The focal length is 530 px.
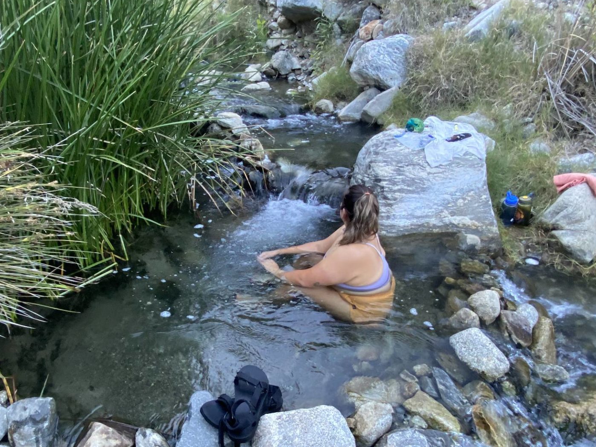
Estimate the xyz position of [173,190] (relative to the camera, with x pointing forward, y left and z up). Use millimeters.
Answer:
(4491, 1063, 270)

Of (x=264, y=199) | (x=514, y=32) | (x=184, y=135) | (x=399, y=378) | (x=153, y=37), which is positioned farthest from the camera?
(x=514, y=32)

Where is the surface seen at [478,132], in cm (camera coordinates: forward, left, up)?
(553, -181, 90)

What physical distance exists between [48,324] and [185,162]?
1835 mm

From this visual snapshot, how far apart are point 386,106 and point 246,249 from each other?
369 cm

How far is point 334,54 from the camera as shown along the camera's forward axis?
9393 millimetres

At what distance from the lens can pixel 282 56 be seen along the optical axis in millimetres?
10726

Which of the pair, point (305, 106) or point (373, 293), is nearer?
point (373, 293)

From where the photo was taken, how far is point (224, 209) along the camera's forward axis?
501cm

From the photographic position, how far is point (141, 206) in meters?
4.40

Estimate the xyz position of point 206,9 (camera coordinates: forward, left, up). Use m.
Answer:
(4.59, 0.78, 1.80)

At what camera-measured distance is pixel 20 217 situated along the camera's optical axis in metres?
2.52

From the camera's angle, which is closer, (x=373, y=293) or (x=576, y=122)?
(x=373, y=293)

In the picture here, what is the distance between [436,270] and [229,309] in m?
1.76

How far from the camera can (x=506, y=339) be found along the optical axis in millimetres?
3566

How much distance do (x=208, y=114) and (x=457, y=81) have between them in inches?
135

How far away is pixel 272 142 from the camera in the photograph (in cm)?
687

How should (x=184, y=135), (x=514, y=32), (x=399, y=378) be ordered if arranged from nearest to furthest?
(x=399, y=378), (x=184, y=135), (x=514, y=32)

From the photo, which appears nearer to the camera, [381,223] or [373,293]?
[373,293]

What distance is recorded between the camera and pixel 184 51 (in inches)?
161

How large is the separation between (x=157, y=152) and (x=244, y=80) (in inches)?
190

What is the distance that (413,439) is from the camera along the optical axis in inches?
99.6

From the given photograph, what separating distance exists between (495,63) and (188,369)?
5.37 metres
